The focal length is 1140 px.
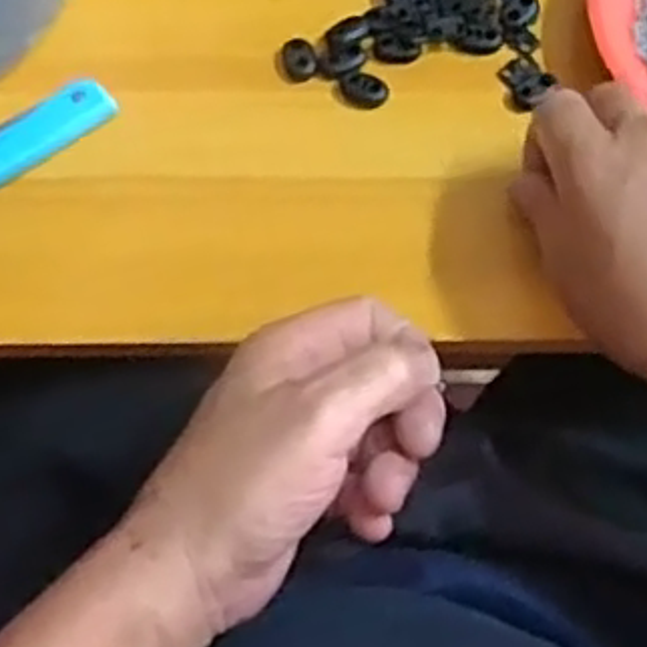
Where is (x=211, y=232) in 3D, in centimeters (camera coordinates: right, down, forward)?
(-4.7, -3.9, 48.6)

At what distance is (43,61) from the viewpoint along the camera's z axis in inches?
20.41

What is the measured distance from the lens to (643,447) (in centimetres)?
51.1

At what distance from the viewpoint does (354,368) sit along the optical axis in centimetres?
38.0

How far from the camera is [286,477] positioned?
1.187ft

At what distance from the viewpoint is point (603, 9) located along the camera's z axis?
0.484 metres

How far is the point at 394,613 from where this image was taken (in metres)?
0.410

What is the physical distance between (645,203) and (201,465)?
172mm

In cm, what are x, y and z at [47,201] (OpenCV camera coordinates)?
(-11.7, -5.3, 49.4)

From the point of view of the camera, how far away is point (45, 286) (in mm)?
485

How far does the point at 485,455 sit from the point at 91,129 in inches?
8.69

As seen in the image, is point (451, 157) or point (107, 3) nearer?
point (451, 157)

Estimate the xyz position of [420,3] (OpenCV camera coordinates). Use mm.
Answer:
(44, -147, 509)

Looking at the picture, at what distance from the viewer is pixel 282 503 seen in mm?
363

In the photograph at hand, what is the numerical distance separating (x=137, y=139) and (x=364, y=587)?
0.703ft

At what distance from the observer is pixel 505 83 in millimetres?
497

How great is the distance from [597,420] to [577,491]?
41mm

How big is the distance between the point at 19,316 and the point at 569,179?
0.231m

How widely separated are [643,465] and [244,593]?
0.208 metres
